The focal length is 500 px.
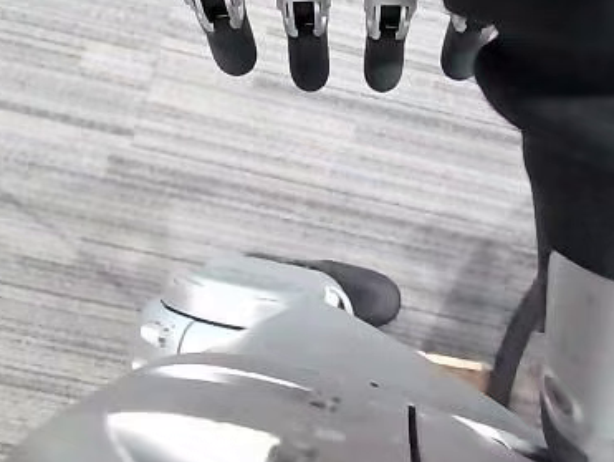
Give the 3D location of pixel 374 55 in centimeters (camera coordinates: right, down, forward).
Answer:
(2.6, -6.7, 18.5)

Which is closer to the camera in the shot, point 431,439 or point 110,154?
point 431,439

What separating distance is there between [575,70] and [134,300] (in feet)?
1.871

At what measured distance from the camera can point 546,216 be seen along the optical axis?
0.067 m

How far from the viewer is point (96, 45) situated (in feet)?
1.976

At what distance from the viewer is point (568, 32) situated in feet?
0.165

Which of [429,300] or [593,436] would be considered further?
[429,300]

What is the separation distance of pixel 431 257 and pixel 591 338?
1.671 feet

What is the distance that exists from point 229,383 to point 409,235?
49.0cm

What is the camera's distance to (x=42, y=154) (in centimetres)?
59.1

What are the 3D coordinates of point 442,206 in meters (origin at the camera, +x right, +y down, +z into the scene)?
(0.161, -0.030, 0.576)

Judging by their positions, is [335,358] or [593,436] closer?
[593,436]

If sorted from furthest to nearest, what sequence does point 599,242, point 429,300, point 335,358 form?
point 429,300, point 335,358, point 599,242

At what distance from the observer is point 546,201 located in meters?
0.066

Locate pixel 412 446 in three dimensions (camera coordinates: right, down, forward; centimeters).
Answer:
(2.0, 4.0, 9.3)

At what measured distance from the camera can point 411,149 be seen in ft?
1.918

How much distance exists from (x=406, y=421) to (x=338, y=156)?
49.7 cm

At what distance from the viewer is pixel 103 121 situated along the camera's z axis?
593 millimetres

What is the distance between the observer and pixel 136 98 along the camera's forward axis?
595mm

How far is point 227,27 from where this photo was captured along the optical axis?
0.543ft

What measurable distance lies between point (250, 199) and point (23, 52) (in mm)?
310

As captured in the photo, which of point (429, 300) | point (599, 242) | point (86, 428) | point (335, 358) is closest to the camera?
point (599, 242)

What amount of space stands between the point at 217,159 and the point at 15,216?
22.5 cm
